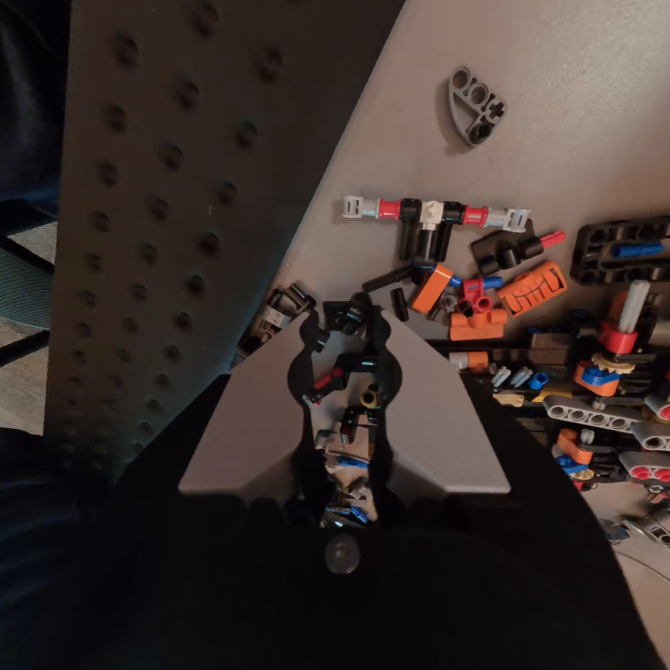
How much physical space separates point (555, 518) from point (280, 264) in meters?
0.14

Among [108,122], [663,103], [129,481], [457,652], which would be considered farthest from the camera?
[108,122]

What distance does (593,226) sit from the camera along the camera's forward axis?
0.12 meters

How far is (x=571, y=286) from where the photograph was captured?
130mm

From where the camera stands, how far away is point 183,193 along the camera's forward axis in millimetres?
127

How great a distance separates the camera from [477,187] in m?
0.12

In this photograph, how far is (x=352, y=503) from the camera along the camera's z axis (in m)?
0.22

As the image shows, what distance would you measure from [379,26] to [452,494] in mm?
139

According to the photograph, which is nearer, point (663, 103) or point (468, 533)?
point (468, 533)

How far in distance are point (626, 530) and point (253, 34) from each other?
309mm

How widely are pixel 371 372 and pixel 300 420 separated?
86 mm

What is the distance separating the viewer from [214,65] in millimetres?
106

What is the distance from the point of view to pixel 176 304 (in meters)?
0.15

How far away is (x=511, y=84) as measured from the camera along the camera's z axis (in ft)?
0.35

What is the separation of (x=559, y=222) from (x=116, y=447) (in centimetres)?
28.1

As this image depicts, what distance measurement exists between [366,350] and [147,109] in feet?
0.42

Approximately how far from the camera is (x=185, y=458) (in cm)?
6.9

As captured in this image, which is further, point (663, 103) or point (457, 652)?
point (663, 103)

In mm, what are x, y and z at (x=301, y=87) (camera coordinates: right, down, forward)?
(-11, -83, 105)

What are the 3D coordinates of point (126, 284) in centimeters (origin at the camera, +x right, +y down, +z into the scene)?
(-10.0, -2.4, 15.2)

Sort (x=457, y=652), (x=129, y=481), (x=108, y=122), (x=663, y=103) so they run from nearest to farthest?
(x=457, y=652), (x=129, y=481), (x=663, y=103), (x=108, y=122)

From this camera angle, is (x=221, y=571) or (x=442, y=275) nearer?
(x=221, y=571)

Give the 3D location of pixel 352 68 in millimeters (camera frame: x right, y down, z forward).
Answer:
(6, -90, 106)
